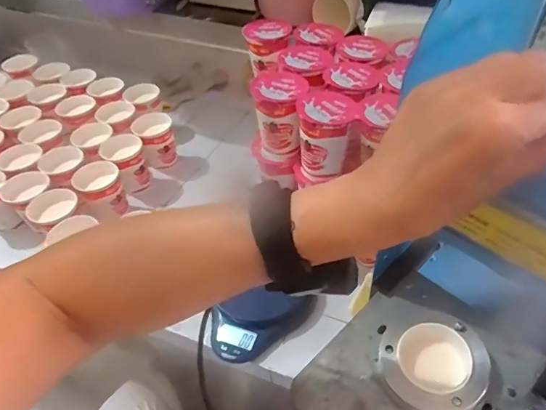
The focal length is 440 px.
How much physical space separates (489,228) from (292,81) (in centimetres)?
30.3

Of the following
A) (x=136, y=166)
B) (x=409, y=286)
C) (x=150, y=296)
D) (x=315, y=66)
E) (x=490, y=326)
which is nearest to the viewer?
(x=150, y=296)

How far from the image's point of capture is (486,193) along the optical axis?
0.25 m

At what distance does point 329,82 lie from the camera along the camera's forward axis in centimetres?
53.6

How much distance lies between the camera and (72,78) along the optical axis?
95.7 centimetres

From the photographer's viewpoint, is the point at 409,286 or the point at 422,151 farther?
the point at 409,286

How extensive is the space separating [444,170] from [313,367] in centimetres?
25.6

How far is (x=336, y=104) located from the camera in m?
0.50

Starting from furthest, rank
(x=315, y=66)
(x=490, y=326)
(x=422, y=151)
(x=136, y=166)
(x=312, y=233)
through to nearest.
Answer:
(x=136, y=166)
(x=315, y=66)
(x=490, y=326)
(x=312, y=233)
(x=422, y=151)

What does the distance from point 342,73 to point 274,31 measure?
0.486ft

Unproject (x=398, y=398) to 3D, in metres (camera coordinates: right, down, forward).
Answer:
(0.117, 0.179, 0.384)

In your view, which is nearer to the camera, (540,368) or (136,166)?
(540,368)

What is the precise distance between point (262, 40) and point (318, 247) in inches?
17.26

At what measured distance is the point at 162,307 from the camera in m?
0.30

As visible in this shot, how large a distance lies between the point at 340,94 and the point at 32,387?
40.6 centimetres

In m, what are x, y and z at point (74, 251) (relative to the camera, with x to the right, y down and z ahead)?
(-0.131, 0.032, 0.309)

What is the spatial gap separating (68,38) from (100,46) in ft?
0.23

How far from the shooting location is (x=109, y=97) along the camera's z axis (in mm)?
895

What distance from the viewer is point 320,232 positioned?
0.865 feet

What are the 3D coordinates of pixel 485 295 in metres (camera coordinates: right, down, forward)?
(0.274, 0.116, 0.528)

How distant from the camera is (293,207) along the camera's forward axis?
0.28 m

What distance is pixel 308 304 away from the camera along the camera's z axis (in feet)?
1.95

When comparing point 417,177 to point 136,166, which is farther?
point 136,166
